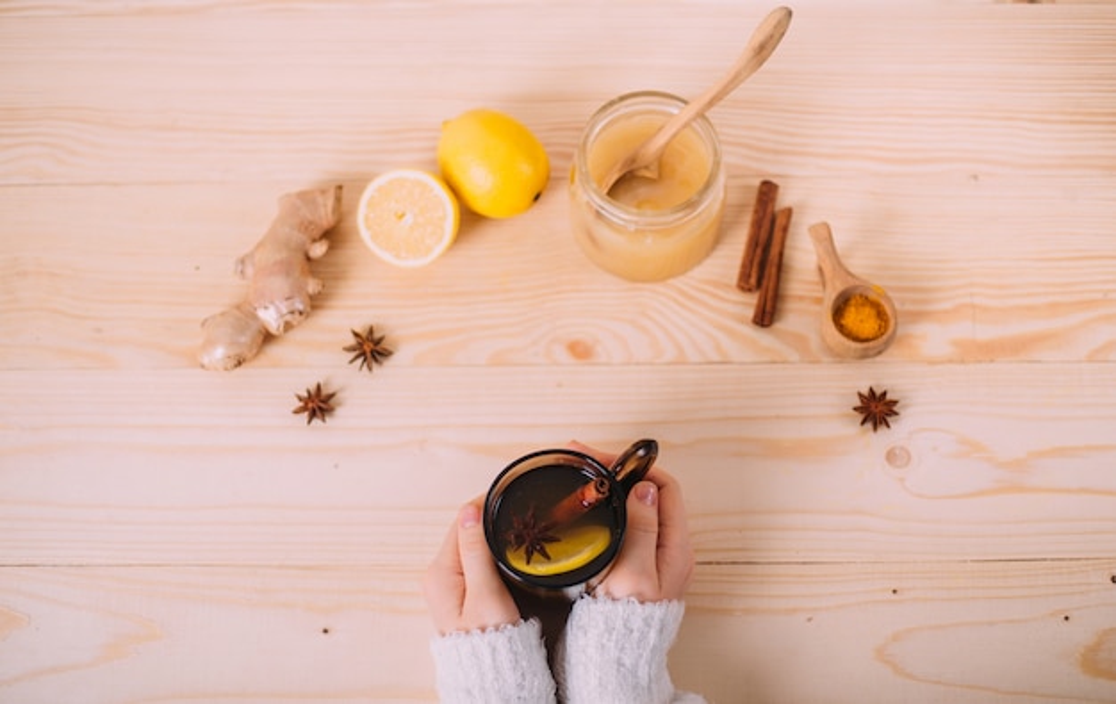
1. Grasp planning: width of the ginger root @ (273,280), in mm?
I'd estimate 50 mm.
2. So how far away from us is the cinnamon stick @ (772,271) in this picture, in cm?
I'd estimate 69 cm.
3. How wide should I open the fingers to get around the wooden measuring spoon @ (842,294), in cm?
I'd put it at 4 cm.
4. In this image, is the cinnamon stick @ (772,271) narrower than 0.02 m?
yes
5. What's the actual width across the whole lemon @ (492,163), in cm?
It's about 6 cm across.
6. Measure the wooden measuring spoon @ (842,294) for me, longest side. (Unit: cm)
Somewhere around 8 cm.
